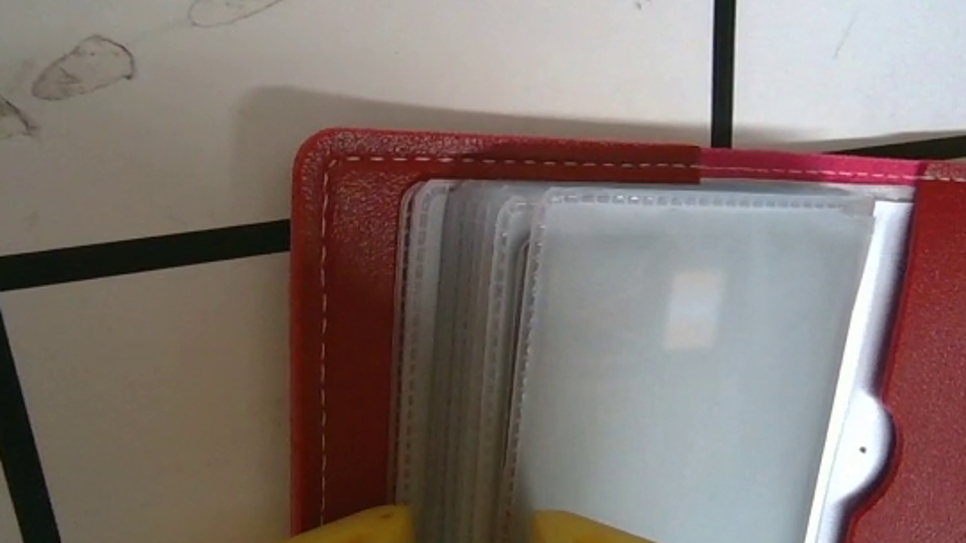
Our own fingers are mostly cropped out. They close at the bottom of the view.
The card holder @ column 350, row 317 on the left side of the tool?
A) Yes B) No
A)
depth from camera for the card holder @ column 350, row 317
In inches, please. No need to be exact.
3 in.
